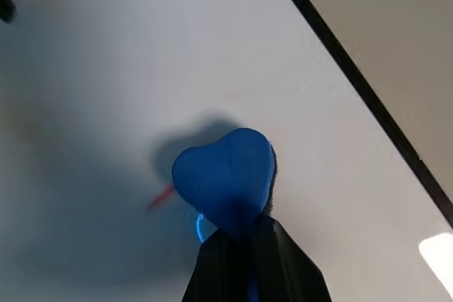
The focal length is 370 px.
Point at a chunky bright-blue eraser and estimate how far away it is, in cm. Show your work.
Location: (221, 173)
Endpoints: (200, 147), (266, 204)
Size in pixels = √((266 - 200)² + (204 - 147)²) = 87 px
Real size ≈ 3.2 cm
Depth = focal length · real size / size in pixels = 370 · 3.2 / 87 = 13.6 cm
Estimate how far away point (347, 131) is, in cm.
14.6
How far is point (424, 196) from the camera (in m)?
0.149
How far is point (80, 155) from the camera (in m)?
0.158
